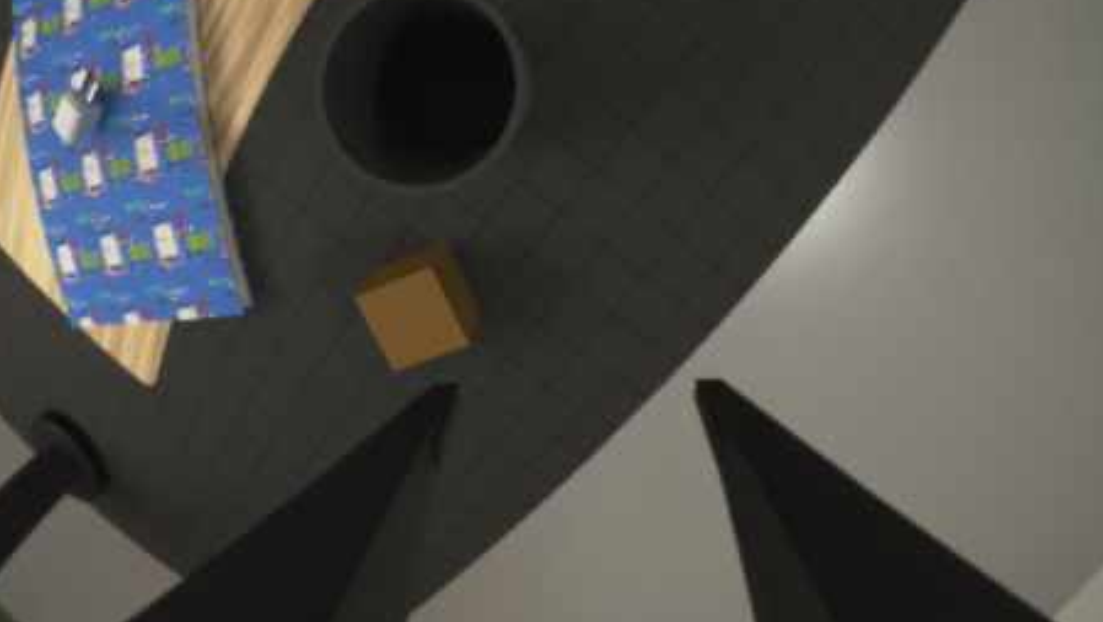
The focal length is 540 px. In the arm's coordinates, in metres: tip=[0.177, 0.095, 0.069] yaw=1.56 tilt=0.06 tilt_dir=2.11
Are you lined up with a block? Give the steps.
Block: at (418, 308)
Where the gripper would land: (558, 214)
Offset right in the image ≈ -0.066 m
Offset up in the image ≈ -0.033 m
Image right, in the arm's axes = (cos(yaw), sin(yaw)) = (cos(1.56), sin(1.56)) = (0.011, 1.000)
Image up, in the arm's axes = (-sin(yaw), cos(yaw)) = (-1.000, 0.011)
Move = offset right × image right + offset up × image up = -0.066 × (0.011, 1.000) + (-0.033) × (-1.000, 0.011) = (0.032, -0.066) m
Goal = tip + move = (0.177, 0.095) + (0.032, -0.066) = (0.209, 0.029) m
Length of the move = √(0.032² + (-0.066)²) = 0.073 m
Lined up (within 0.02 m)? 0.073 ≥ 0.02, so no
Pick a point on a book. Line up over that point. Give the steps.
Book: at (148, 136)
Where the gripper would land: (558, 214)
Offset right in the image ≈ -0.230 m
Offset up in the image ≈ 0.059 m
Image right, in the arm's axes = (cos(yaw), sin(yaw)) = (cos(1.56), sin(1.56)) = (0.011, 1.000)
Image up, in the arm's axes = (-sin(yaw), cos(yaw)) = (-1.000, 0.011)
Move = offset right × image right + offset up × image up = -0.230 × (0.011, 1.000) + 0.059 × (-1.000, 0.011) = (-0.062, -0.229) m
Goal = tip + move = (0.177, 0.095) + (-0.062, -0.229) = (0.115, -0.134) m
Length of the move = √((-0.062)² + (-0.229)²) = 0.237 m
Lined up before the move (within 0.02 m)? 0.237 ≥ 0.02, so no
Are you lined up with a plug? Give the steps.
Plug: at (79, 111)
Where the gripper would land: (558, 214)
Offset right in the image ≈ -0.268 m
Offset up in the image ≈ 0.080 m
Image right, in the arm's axes = (cos(yaw), sin(yaw)) = (cos(1.56), sin(1.56)) = (0.011, 1.000)
Image up, in the arm's axes = (-sin(yaw), cos(yaw)) = (-1.000, 0.011)
Move = offset right × image right + offset up × image up = -0.268 × (0.011, 1.000) + 0.080 × (-1.000, 0.011) = (-0.083, -0.267) m
Goal = tip + move = (0.177, 0.095) + (-0.083, -0.267) = (0.094, -0.172) m
Length of the move = √((-0.083)² + (-0.267)²) = 0.280 m
Lined up (within 0.02 m)? 0.280 ≥ 0.02, so no
